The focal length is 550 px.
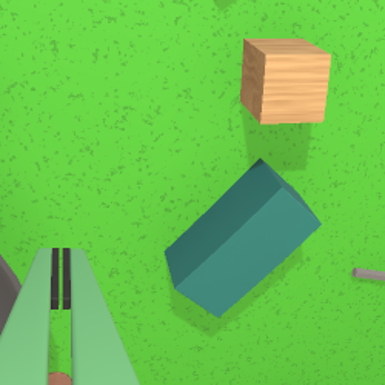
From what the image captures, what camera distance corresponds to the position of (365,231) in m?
0.316

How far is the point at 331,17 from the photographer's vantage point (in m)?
0.250

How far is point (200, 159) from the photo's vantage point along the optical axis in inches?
10.61

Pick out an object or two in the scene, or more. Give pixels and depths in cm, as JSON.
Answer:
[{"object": "block", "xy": [239, 239], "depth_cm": 25.7}, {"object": "coin", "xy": [59, 382], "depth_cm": 32.2}]

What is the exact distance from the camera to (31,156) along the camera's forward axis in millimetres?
250
